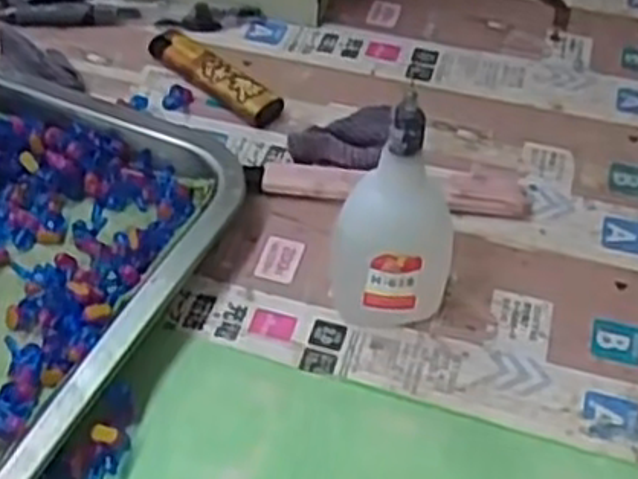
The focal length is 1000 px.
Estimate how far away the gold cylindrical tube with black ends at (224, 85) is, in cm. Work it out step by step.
Edges: (154, 36), (277, 119)
True size ≈ 7.2 cm
Size in the image = √((277 - 154)² + (119 - 36)²) = 148 px
Depth = focal length · true size / size in the image = 1000 · 7.2 / 148 = 48.6 cm
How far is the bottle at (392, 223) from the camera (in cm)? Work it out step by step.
Edges: (408, 92), (408, 324)
True size ≈ 8.5 cm
Size in the image = 324 - 92 = 232 px
Depth = focal length · true size / size in the image = 1000 · 8.5 / 232 = 36.6 cm
